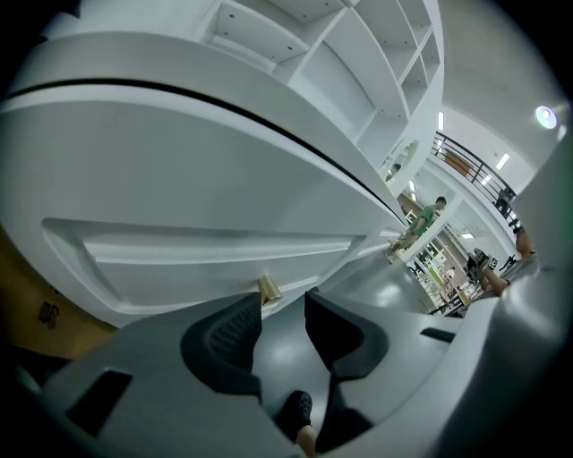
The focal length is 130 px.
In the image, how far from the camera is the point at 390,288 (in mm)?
1671

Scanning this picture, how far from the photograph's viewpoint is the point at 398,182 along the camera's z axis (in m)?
1.512

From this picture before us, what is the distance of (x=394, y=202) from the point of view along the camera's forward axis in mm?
193

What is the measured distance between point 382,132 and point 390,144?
0.342 ft

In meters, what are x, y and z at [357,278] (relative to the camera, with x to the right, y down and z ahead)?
(0.882, 0.629, 1.465)

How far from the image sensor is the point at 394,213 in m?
0.237

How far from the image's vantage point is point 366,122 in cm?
71.0

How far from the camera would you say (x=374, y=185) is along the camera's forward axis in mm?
120

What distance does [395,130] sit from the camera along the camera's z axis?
0.600 metres

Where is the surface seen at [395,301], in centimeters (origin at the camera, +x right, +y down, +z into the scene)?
(159.4, 107.4, 148.8)

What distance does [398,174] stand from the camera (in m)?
1.374
